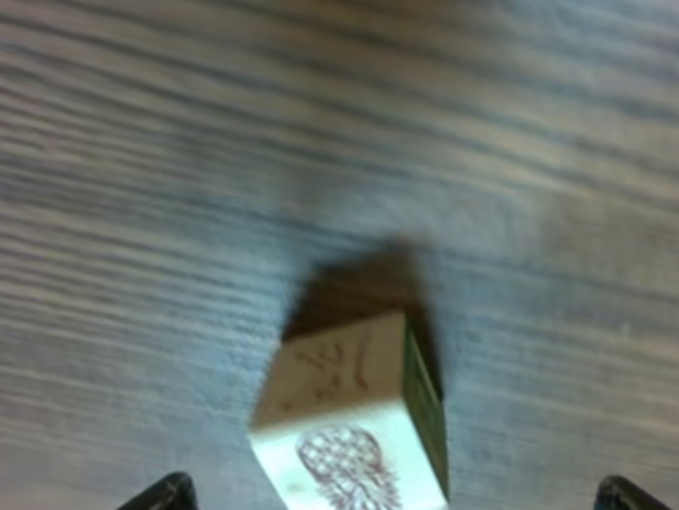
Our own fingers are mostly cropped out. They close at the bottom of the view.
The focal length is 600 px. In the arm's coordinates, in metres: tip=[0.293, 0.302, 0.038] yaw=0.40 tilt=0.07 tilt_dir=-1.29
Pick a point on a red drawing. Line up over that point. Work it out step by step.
Red drawing: pixel (337, 450)
Where the gripper would land: (392, 447)
Gap right in the image ~ -0.010 m
Gap up in the image ~ -0.001 m
Image right, in the arm's axes = (cos(yaw), sin(yaw)) = (cos(0.40), sin(0.40)) = (0.921, 0.389)
Image up, in the arm's axes = (-sin(yaw), cos(yaw)) = (-0.389, 0.921)
Move = gap right * image right + gap up * image up = -0.010 * (0.921, 0.389) + (-0.001) * (-0.389, 0.921) = (-0.009, -0.005) m
Target = tip + move = (0.293, 0.302) + (-0.009, -0.005) = (0.284, 0.297) m
Length of the move = sqrt((-0.009)**2 + (-0.005)**2) = 0.010 m
Lined up before moving (within 0.02 m)? 0.010 < 0.02, so yes
